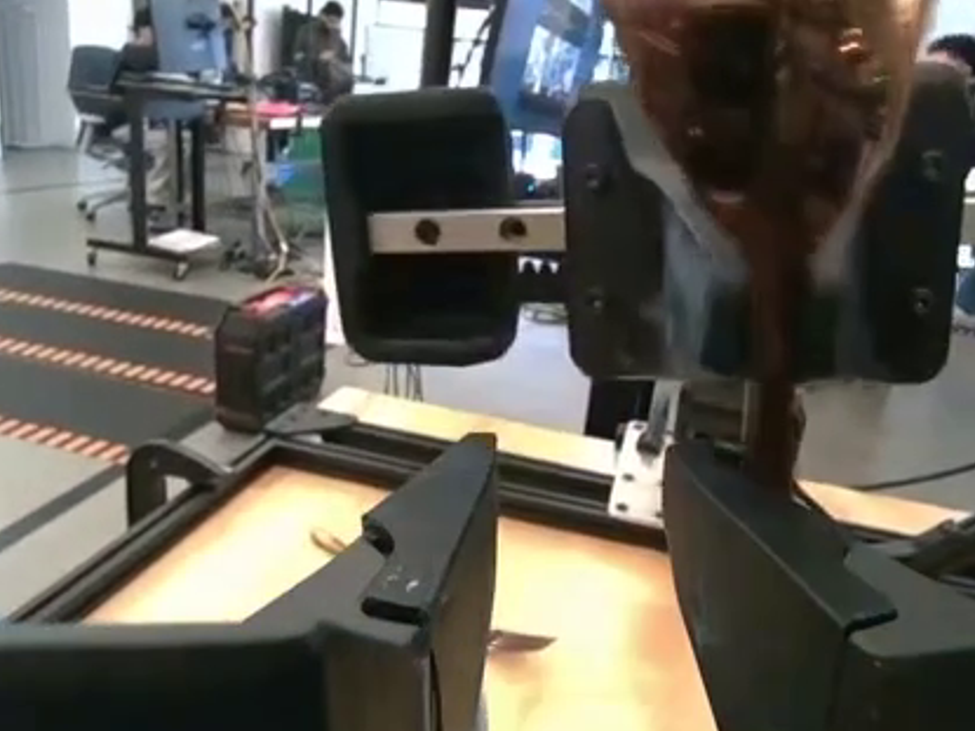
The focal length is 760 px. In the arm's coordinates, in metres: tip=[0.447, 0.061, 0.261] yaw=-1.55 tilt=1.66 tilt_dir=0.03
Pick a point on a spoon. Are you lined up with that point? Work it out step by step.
Spoon: pixel (520, 642)
Where the gripper would land if it went straight down: below the picture
Gap right in the picture ≈ 0.005 m
Gap up in the picture ≈ 0.301 m
Picture right, in the arm's axes = (cos(yaw), sin(yaw)) = (cos(-1.55), sin(-1.55)) = (0.021, -1.000)
Picture up, in the arm's axes = (-sin(yaw), cos(yaw)) = (1.000, 0.021)
Move = gap right * picture right + gap up * picture up = 0.005 * (0.021, -1.000) + 0.301 * (1.000, 0.021) = (0.301, 0.001) m
Goal = tip + move = (0.447, 0.061) + (0.301, 0.001) = (0.748, 0.062) m
Distance to move = sqrt(0.301^2 + 0.001^2) = 0.301 m
Lined up (within 0.02 m)? 0.301 >= 0.02, so no
